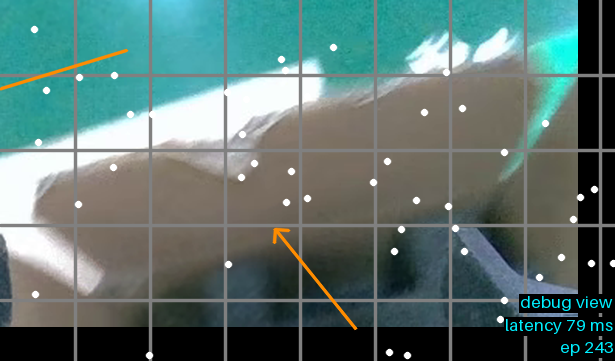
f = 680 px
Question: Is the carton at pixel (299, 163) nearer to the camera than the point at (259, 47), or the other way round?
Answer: carton at pixel (299, 163)

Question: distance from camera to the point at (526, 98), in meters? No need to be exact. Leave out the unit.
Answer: 0.32

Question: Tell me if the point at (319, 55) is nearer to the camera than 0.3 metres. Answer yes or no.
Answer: no

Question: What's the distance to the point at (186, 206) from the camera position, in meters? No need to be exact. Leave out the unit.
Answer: 0.33

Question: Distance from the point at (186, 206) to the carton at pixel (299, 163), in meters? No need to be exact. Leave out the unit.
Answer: 0.06

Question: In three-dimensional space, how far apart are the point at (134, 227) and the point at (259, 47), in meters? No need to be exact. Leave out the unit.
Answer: 0.21

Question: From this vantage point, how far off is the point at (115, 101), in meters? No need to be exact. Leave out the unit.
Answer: 0.49

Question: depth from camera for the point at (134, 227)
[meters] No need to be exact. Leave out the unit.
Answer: 0.34

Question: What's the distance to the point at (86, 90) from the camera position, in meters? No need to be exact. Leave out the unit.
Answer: 0.50

